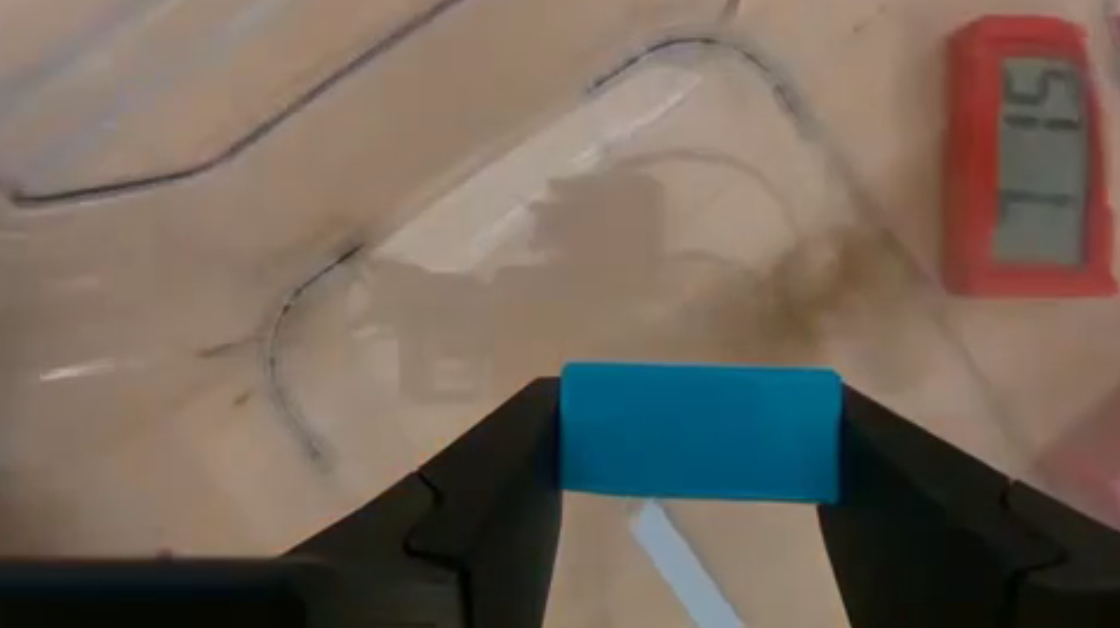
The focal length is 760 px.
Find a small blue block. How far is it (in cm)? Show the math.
Location: (704, 433)
Edges: (698, 496), (702, 364)
Span in the image = sqrt((702 - 698)^2 + (496 - 364)^2) = 132 px
Actual span ≈ 1.6 cm
Distance = focal length * actual span / span in the image = 760 * 1.6 / 132 = 9.2 cm
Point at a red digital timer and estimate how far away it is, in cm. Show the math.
Location: (1027, 241)
Edges: (1030, 17), (1030, 295)
Span in the image = 295 - 17 = 278 px
Actual span ≈ 6.3 cm
Distance = focal length * actual span / span in the image = 760 * 6.3 / 278 = 17.2 cm
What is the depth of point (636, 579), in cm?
18.8
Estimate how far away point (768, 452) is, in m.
0.09
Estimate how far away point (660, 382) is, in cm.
9.6
